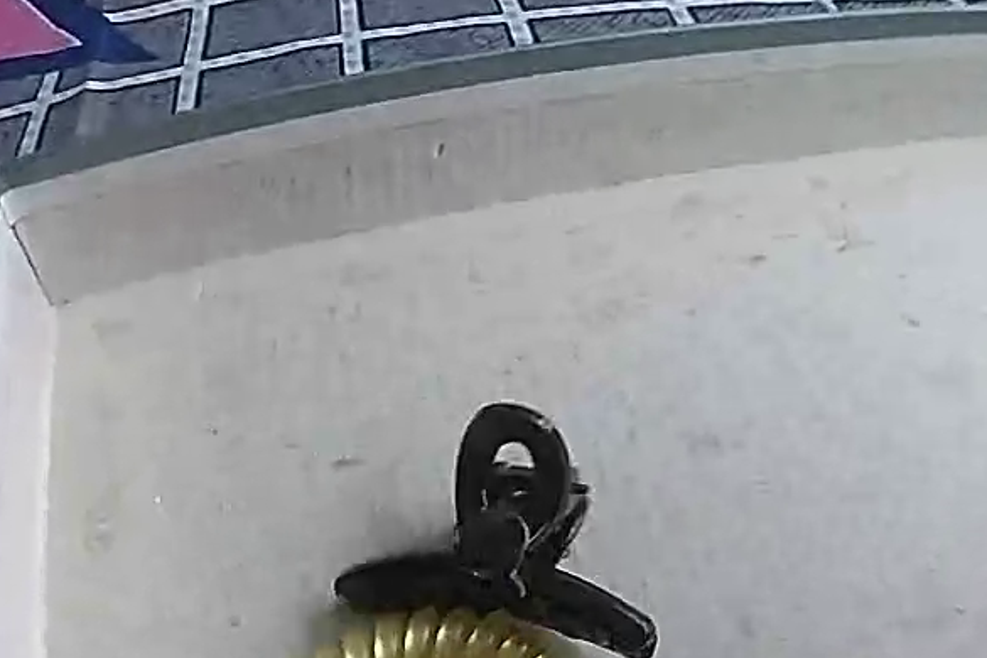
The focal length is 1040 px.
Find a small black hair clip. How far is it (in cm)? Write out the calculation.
Location: (512, 508)
Endpoints: (497, 612), (532, 411)
Apparent size = sqrt((532 - 497)^2 + (612 - 411)^2) = 204 px
Actual size: about 2.7 cm
Distance = focal length * actual size / apparent size = 1040 * 2.7 / 204 = 13.8 cm
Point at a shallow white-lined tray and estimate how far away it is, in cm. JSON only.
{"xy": [830, 296], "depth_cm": 18.8}
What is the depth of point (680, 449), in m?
0.164
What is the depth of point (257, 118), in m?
0.175
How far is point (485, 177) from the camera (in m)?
0.195
